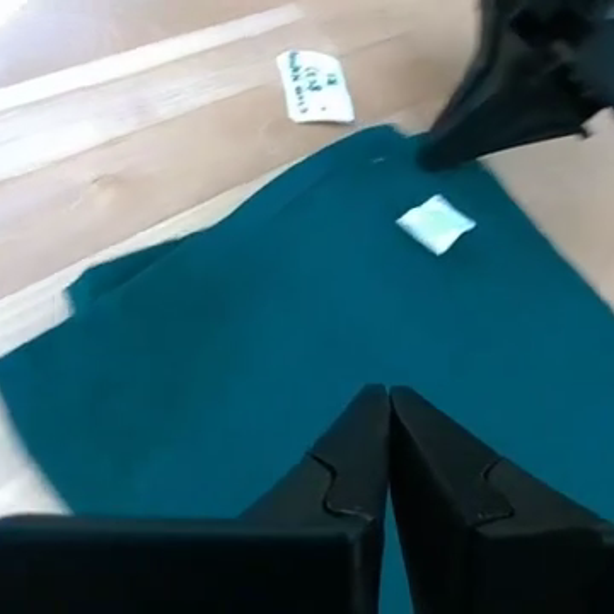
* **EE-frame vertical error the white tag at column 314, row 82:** up 71 mm
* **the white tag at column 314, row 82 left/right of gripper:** left
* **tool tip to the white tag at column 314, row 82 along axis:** 231 mm
